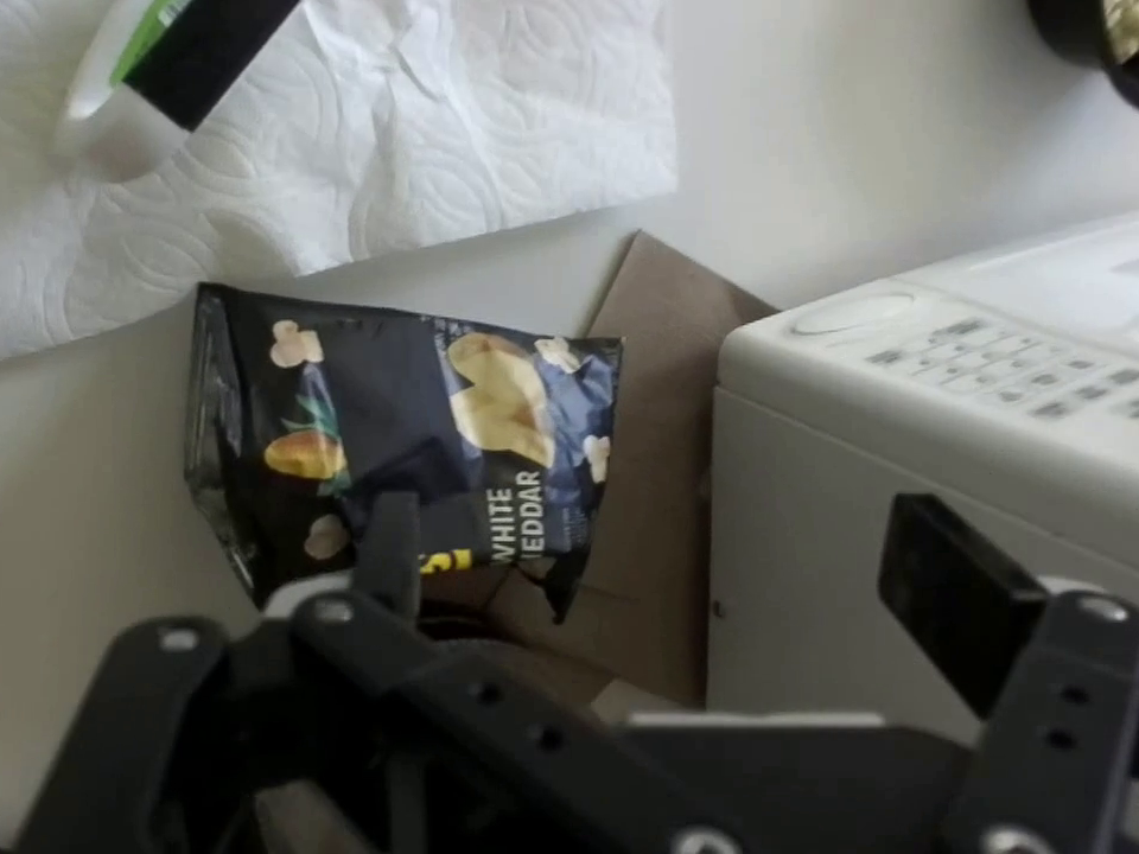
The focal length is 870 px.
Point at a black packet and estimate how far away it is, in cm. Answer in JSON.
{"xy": [358, 401], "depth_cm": 29.7}
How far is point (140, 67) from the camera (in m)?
0.22
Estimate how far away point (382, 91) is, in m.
0.30
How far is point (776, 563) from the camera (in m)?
0.39
